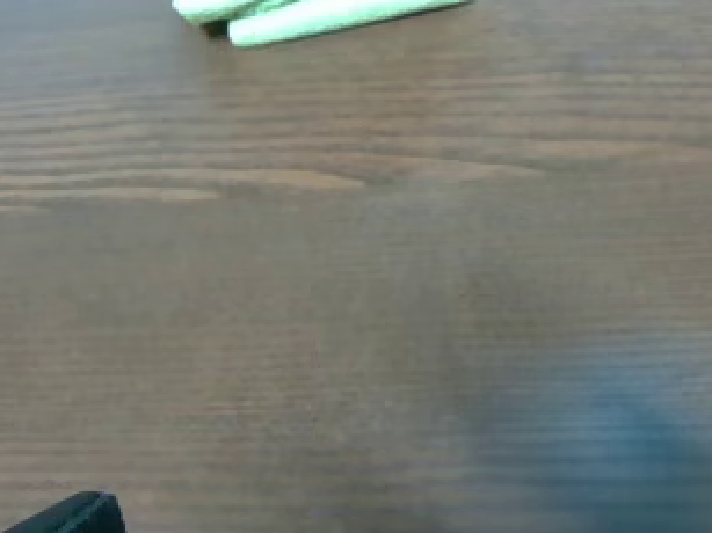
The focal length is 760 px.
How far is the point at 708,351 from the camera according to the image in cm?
23.9

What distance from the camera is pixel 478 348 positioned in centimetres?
25.6

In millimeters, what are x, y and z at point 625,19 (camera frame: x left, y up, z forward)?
(-137, 126, 368)

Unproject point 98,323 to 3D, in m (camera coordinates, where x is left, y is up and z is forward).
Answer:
(0.094, -0.021, 0.295)

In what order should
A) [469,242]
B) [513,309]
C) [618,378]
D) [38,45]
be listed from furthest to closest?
[38,45] > [469,242] > [513,309] > [618,378]

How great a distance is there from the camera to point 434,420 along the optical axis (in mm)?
242

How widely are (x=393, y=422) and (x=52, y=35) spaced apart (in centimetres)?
32.0

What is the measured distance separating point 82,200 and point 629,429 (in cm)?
24.6

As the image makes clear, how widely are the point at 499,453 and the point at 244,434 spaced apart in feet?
0.272

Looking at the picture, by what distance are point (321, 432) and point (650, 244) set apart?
0.454 feet

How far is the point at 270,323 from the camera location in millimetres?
280

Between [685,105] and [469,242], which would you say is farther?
[685,105]

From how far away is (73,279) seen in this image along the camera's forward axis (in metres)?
0.312

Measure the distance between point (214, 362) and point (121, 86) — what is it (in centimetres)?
18.7

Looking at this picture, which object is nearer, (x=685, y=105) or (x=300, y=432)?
(x=300, y=432)

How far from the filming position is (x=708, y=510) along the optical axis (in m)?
0.205

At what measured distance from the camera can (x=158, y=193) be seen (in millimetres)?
337

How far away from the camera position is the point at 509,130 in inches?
12.85

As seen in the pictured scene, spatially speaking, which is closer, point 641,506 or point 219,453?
point 641,506

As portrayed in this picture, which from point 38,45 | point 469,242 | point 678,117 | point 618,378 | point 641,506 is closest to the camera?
point 641,506

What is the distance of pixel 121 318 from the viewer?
0.967 feet

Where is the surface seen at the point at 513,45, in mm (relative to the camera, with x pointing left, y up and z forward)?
(-79, 110, 368)

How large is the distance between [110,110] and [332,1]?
122 millimetres
